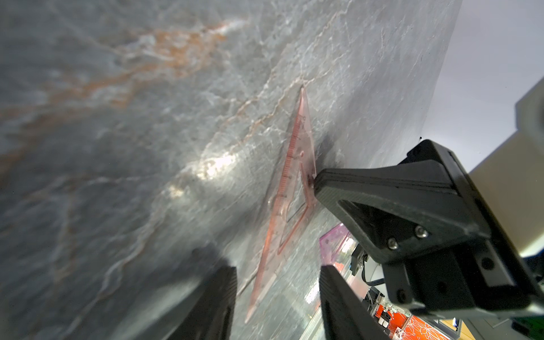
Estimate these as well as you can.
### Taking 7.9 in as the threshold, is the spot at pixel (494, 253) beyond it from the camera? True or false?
false

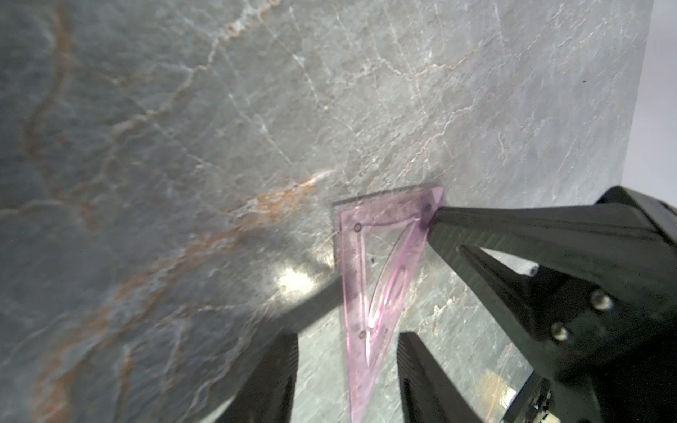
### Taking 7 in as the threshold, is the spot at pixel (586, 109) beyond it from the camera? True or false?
true

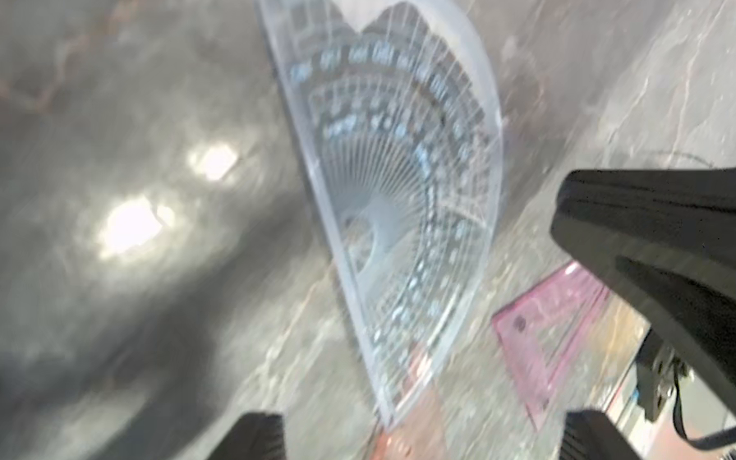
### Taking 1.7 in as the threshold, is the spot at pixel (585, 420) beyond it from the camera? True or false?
true

